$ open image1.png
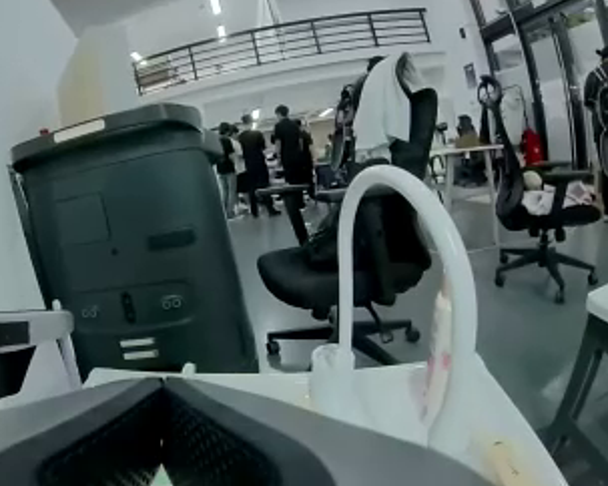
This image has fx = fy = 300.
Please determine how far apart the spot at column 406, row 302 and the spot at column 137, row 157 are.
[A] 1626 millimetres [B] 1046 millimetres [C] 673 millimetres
A
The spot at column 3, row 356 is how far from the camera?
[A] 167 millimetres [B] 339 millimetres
A
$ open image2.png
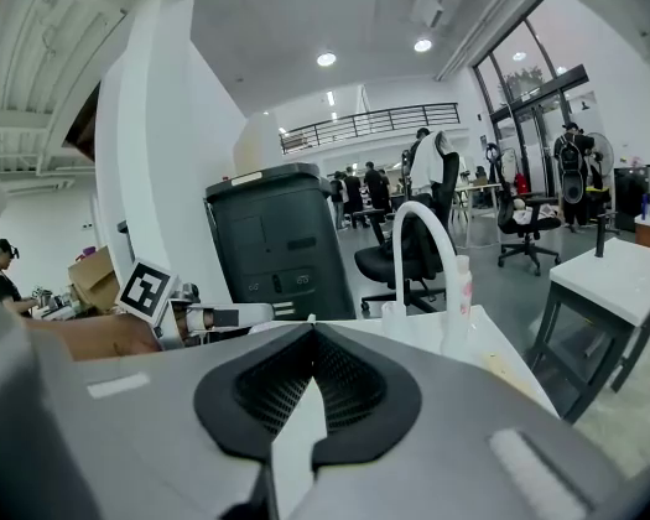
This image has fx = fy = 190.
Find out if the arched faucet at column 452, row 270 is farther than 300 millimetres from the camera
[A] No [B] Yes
A
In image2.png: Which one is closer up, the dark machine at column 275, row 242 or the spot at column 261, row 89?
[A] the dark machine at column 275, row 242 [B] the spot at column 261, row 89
A
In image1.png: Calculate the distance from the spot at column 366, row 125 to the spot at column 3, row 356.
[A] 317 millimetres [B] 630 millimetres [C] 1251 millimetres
C
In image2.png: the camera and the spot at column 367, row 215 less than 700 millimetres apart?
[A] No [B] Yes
A
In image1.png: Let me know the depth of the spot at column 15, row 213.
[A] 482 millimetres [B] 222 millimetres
A
